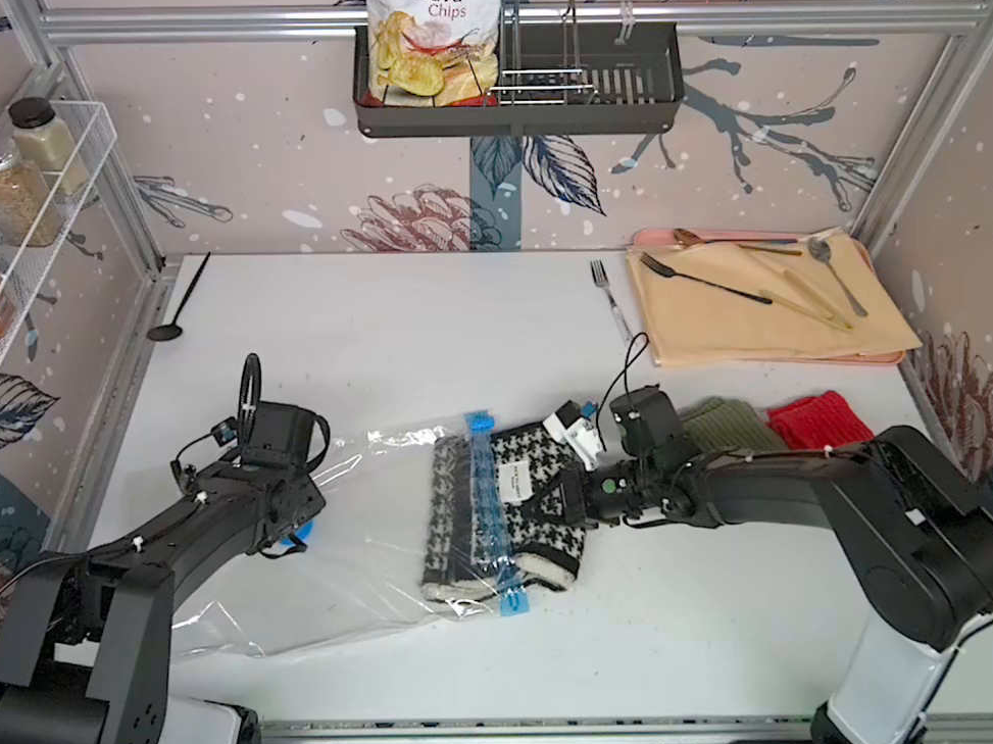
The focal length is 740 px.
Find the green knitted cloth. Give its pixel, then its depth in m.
(728, 430), 0.967 m
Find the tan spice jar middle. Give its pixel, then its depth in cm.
(20, 204), 77.0 cm
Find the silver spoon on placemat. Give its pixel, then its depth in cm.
(818, 247), 122.8 cm
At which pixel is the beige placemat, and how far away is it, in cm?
(820, 297), 116.7 cm
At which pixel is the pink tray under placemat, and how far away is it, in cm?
(658, 239), 124.1 cm
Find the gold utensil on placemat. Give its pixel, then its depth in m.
(827, 315), 1.143 m
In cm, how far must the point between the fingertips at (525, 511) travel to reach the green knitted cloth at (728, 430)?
29.1
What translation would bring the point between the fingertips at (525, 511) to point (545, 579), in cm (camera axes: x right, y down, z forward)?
1.7, 5.4, -7.9
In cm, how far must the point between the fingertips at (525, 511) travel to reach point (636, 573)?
15.1
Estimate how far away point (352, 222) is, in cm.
124.7
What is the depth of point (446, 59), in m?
0.867
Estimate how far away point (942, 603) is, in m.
0.477
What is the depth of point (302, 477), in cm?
85.8
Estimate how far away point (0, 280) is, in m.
0.720
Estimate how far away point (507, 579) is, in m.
0.840
